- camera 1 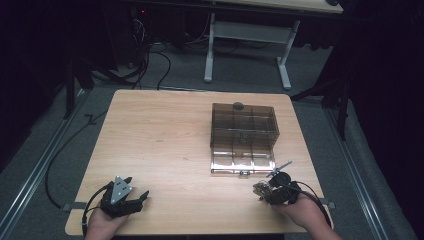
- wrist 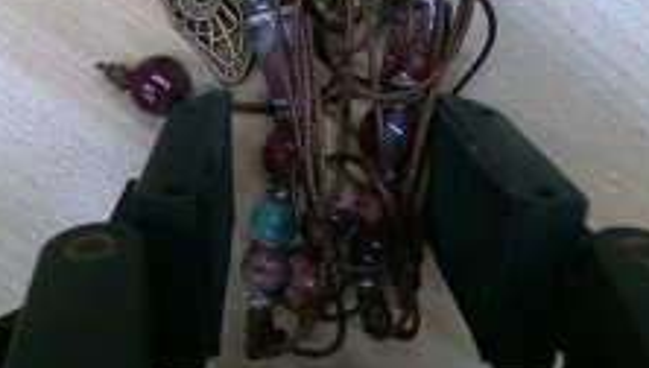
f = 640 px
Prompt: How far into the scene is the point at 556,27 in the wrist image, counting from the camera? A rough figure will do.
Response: 11 centimeters

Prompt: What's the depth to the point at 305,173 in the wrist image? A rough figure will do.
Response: 11 centimeters

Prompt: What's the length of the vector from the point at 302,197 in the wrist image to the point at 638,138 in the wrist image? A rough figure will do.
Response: 6 centimeters

